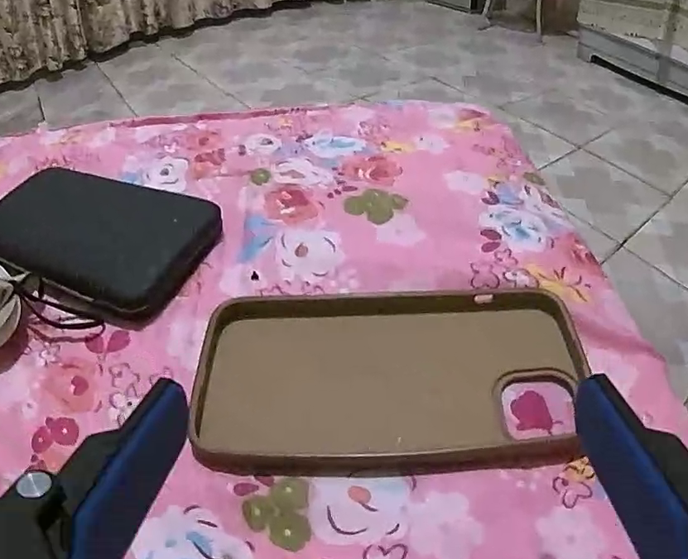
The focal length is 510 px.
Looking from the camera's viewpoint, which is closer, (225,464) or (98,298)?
(225,464)

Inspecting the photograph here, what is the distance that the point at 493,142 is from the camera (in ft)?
1.073

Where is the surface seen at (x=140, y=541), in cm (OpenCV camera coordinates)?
(-6.9, 8.8, 14.5)

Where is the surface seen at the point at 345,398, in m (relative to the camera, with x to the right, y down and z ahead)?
(0.000, 0.044, 0.185)

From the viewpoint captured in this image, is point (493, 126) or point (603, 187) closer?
point (493, 126)

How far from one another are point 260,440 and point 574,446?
0.113 metres

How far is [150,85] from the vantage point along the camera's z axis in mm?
1693

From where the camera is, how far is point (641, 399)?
177 mm

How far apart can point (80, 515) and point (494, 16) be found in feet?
8.783

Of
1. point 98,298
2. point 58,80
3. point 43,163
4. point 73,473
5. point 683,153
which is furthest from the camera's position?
point 58,80

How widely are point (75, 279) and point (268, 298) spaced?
0.317 feet

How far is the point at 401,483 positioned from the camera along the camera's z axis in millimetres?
161

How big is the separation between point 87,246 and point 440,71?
167.3 cm

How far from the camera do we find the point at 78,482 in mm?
75

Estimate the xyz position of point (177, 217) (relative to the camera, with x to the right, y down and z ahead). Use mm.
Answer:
(-85, -31, 250)

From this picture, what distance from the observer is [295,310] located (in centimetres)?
21.5

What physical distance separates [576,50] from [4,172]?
7.502ft

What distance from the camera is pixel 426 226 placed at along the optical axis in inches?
9.98

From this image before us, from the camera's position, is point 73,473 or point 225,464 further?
point 225,464

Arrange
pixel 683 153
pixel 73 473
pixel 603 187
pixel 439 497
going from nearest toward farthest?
pixel 73 473
pixel 439 497
pixel 603 187
pixel 683 153

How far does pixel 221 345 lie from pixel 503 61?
1912mm

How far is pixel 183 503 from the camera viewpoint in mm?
157

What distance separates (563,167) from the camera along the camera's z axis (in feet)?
3.918
